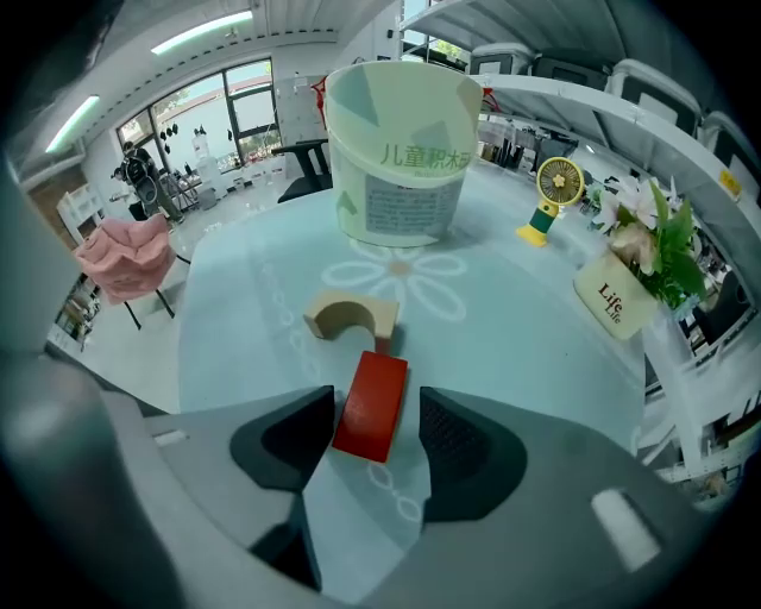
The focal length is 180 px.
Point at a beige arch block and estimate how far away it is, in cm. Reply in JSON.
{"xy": [351, 319], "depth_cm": 13.7}
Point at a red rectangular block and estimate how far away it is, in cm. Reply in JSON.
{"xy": [370, 406], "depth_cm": 9.4}
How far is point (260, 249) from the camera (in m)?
0.209
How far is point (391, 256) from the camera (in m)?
0.202
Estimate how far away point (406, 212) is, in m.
0.179
